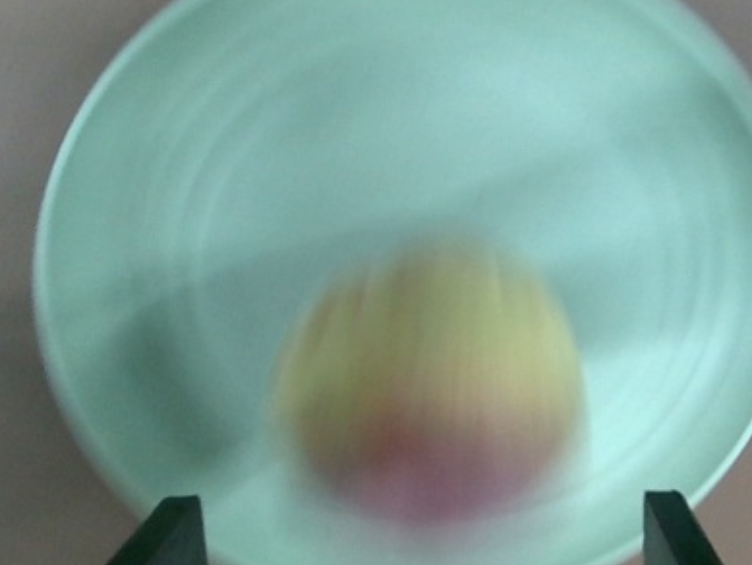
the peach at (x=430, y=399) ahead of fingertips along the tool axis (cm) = 5.9
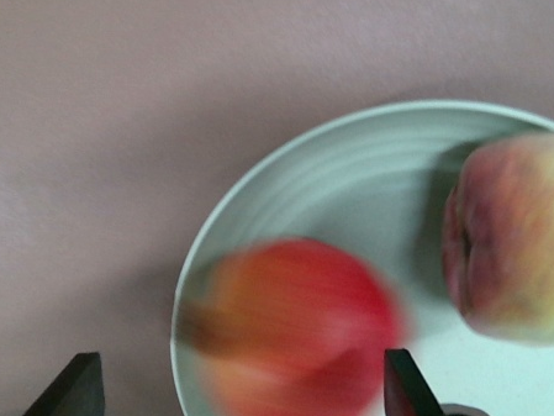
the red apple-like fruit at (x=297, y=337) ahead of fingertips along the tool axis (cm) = 1.2
